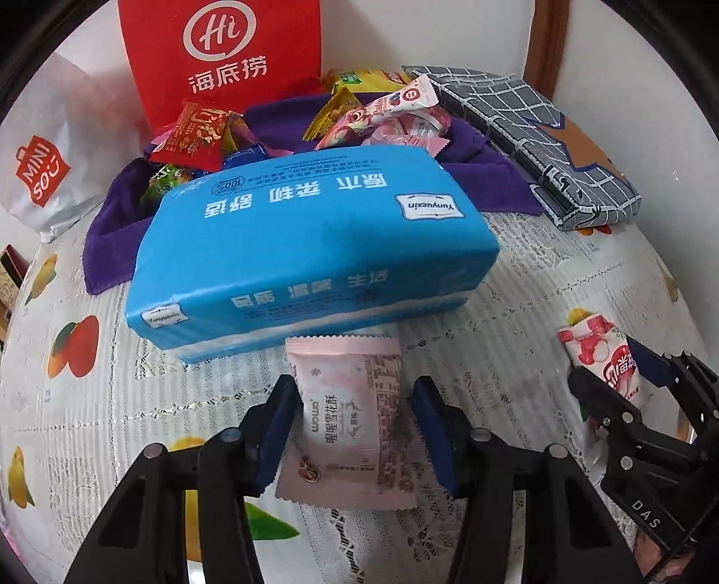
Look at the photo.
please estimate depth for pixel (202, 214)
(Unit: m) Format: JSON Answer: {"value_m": 0.099}
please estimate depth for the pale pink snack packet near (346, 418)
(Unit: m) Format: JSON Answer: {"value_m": 0.097}
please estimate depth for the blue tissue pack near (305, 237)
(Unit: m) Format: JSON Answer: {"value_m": 0.093}
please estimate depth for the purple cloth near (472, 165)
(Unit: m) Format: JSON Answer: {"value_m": 0.162}
